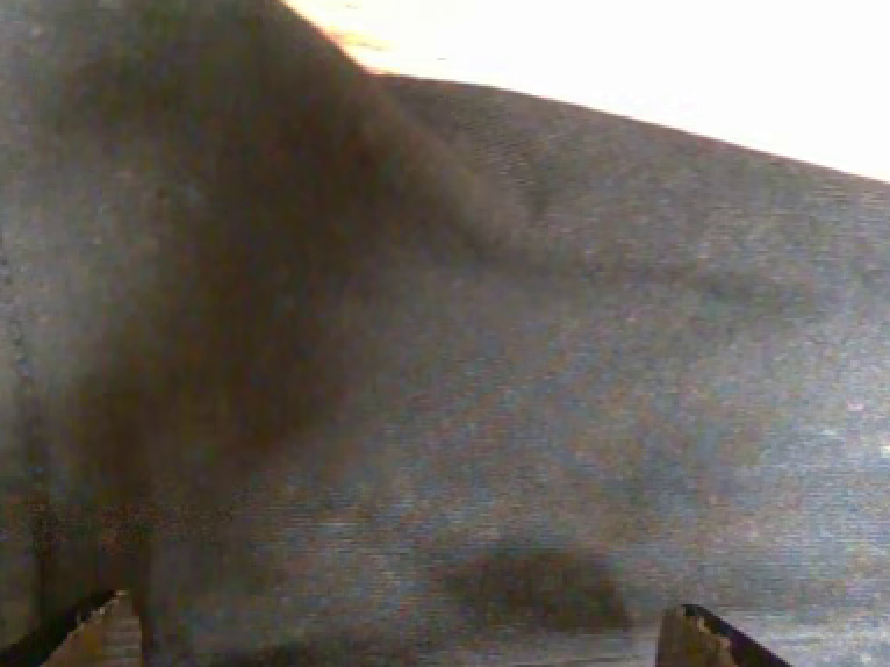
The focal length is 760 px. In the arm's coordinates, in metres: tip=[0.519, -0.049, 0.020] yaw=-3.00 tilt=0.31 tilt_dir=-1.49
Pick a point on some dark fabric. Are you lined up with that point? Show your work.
Dark fabric: pixel (433, 373)
Where the gripper would land: (393, 557)
Offset right in the picture ≈ 0.006 m
Offset up in the picture ≈ 0.029 m
Picture right, in the arm's axes = (cos(yaw), sin(yaw)) = (cos(-3.00), sin(-3.00)) = (-0.990, -0.141)
Picture up, in the arm's axes = (-sin(yaw), cos(yaw)) = (0.141, -0.990)
Move = offset right × picture right + offset up × picture up = 0.006 × (-0.990, -0.141) + 0.029 × (0.141, -0.990) = (-0.002, -0.030) m
New position = tip + move = (0.519, -0.049) + (-0.002, -0.030) = (0.517, -0.079) m
Length of the move = √((-0.002)² + (-0.030)²) = 0.030 m
Lined up (within 0.02 m)? 0.030 ≥ 0.02, so no
